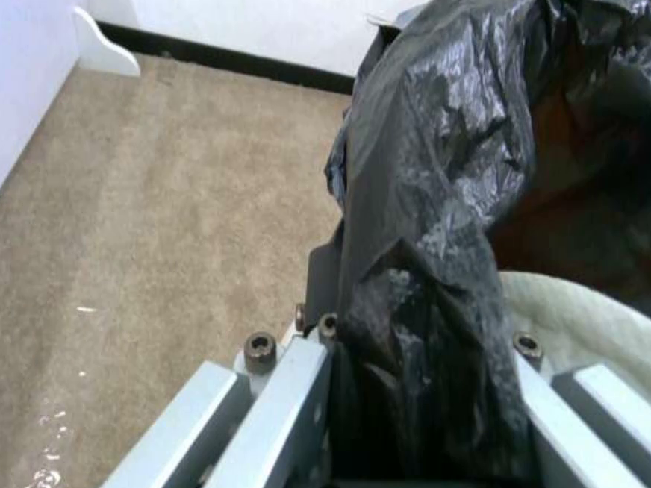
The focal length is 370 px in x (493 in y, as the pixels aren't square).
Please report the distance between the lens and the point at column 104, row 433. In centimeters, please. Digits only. 44
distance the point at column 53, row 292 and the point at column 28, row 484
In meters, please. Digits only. 0.21
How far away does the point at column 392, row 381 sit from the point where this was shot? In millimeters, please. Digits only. 84
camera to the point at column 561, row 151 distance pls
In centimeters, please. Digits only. 18
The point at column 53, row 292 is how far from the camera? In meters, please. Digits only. 0.53
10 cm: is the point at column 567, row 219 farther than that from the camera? yep
